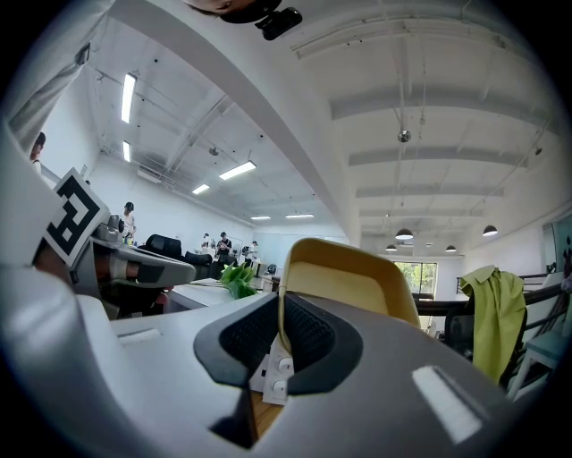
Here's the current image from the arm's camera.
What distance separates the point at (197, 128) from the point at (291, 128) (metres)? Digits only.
2.55
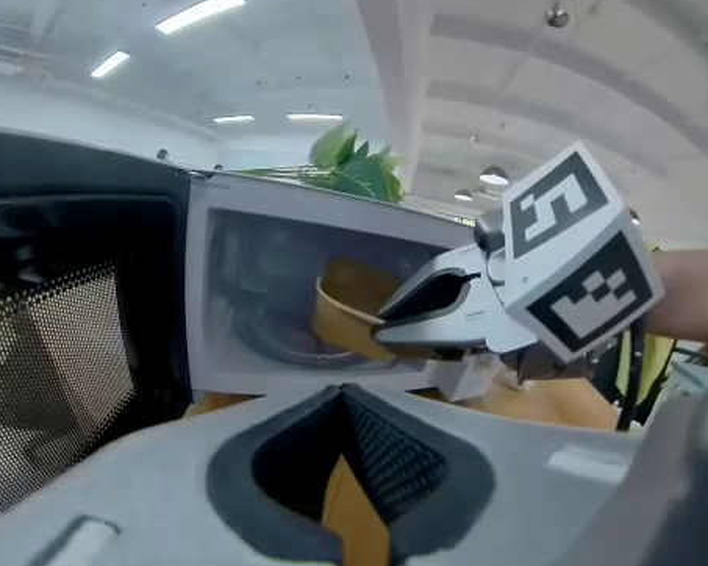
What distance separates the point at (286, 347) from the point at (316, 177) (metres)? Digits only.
0.24
